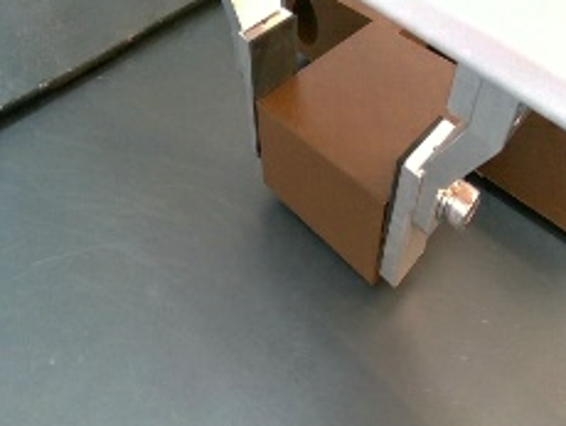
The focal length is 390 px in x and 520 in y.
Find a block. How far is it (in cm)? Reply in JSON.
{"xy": [335, 136], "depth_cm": 14.2}
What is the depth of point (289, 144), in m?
0.15
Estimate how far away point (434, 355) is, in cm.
12.9
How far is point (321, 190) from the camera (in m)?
0.14
